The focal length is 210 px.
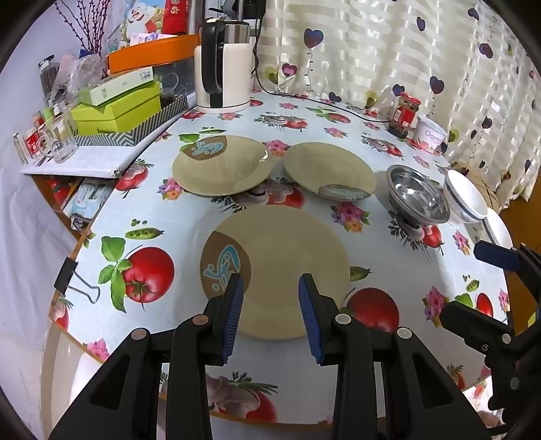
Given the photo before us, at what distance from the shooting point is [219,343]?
68 millimetres

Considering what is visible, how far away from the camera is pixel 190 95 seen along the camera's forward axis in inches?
20.40

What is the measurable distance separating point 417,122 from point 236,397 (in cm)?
73.5

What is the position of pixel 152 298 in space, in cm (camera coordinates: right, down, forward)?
(-11.8, 7.1, 17.8)

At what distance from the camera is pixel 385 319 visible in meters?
0.181

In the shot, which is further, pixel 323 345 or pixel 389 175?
pixel 389 175

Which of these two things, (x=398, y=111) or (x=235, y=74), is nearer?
(x=235, y=74)

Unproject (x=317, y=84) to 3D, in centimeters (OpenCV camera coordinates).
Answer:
(15.4, -44.9, 53.2)

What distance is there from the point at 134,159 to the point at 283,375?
0.443 meters

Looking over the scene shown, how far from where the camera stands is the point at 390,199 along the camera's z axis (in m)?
0.286

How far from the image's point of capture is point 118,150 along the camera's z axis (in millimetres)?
337

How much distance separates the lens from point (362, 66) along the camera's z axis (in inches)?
17.69

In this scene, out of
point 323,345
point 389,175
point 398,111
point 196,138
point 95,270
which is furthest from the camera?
point 398,111

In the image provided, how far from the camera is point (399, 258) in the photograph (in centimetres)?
22.9

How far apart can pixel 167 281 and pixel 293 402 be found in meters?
0.169

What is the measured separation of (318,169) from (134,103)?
1.352 ft

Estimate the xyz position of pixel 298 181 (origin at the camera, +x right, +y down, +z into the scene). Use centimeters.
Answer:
(3.8, -6.0, 26.7)

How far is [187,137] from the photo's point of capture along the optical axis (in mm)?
357

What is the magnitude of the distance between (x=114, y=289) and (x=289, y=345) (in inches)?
7.62

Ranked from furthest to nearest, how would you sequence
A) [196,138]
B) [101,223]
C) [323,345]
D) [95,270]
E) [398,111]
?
[398,111] > [196,138] > [101,223] > [95,270] > [323,345]

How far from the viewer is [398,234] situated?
253 millimetres

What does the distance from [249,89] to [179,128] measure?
20.7cm

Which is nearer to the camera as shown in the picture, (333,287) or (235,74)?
(333,287)
